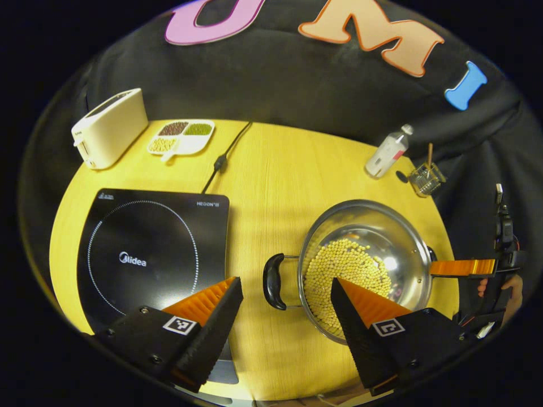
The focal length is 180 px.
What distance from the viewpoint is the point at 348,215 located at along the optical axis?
27.0 centimetres

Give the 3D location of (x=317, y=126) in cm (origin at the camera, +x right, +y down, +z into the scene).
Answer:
(13.3, -26.5, 48.6)

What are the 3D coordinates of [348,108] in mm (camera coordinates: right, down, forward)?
(206, -303, 407)

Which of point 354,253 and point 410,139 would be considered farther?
point 410,139

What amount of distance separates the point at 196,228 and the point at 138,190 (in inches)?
5.29

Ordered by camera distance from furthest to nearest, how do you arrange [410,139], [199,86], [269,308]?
[410,139] → [199,86] → [269,308]

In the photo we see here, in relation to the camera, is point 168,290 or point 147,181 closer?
point 168,290

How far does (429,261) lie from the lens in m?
0.22

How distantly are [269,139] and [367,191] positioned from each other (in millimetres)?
296

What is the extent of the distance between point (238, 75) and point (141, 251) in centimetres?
46.5

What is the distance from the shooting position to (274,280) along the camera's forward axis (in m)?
0.19

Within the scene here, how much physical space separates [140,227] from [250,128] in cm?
40.0

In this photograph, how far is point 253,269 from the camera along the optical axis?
0.26 metres

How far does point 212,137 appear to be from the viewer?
1.381 ft

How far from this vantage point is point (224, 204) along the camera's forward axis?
0.26m

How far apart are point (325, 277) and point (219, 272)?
165 millimetres

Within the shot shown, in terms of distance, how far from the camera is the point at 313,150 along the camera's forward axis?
0.46 meters

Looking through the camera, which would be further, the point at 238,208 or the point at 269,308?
the point at 238,208

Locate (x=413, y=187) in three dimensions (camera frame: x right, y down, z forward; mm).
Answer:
(452, -62, 447)

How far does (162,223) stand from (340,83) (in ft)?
1.67

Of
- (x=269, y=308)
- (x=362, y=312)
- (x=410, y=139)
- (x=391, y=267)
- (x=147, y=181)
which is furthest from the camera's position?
(x=410, y=139)

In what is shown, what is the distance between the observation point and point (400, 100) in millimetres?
329

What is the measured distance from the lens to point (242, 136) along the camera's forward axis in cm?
44.3
